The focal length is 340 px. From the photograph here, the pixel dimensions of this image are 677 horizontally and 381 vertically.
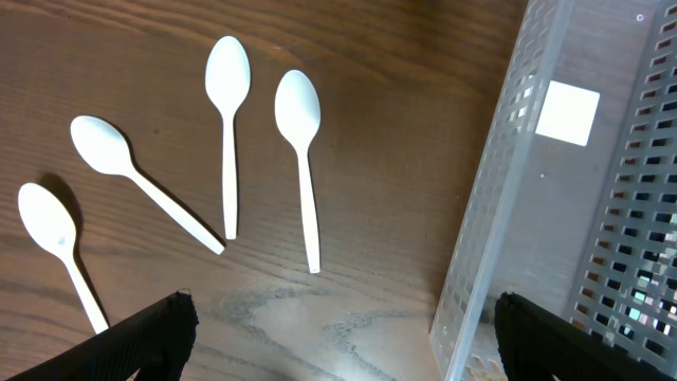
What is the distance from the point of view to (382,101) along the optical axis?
0.934ft

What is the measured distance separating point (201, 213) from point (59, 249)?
0.12m

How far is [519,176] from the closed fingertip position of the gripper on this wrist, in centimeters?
15.5

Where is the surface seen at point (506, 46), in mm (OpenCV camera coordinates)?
(136, -120, 282)

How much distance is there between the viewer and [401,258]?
28.8 centimetres

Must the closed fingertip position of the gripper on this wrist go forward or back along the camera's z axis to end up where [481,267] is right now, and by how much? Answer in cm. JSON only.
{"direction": "forward", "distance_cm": 10.8}

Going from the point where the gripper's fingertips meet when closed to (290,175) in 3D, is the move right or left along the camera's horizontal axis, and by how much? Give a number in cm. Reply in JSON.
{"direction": "left", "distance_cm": 4.2}

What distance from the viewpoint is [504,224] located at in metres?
0.20

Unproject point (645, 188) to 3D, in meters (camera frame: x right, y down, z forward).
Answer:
(0.221, -0.001, 0.247)

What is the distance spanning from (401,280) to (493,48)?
20.8 centimetres

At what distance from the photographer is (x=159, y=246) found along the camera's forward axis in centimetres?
29.0

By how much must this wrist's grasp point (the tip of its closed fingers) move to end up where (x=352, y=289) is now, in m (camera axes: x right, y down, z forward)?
(0.010, 0.049, 0.194)

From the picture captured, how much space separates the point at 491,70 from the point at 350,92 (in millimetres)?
118

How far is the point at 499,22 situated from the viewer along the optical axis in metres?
0.28

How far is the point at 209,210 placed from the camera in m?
0.29

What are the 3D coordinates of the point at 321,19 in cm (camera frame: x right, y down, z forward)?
(-1.7, -14.2, 28.3)

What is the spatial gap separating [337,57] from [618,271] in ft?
0.88

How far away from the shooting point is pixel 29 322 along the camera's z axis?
0.960 feet

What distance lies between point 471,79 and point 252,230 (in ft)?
0.72

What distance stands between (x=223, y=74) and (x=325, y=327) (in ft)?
0.74

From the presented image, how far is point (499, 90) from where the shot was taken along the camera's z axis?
0.931ft

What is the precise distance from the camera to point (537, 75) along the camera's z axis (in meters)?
0.20
